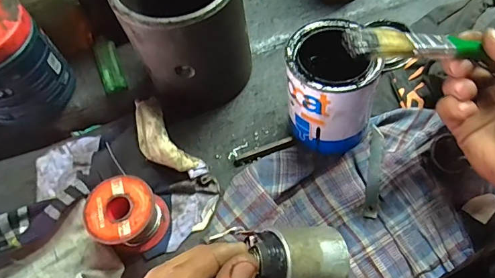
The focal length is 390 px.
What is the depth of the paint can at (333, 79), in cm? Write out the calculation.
Endpoints: (333, 18), (333, 154)
Actual span ≈ 12.7 cm
Span in the image = 154 - 18 = 136 px
Distance = focal length * actual span / span in the image = 390 * 12.7 / 136 = 36.4 cm
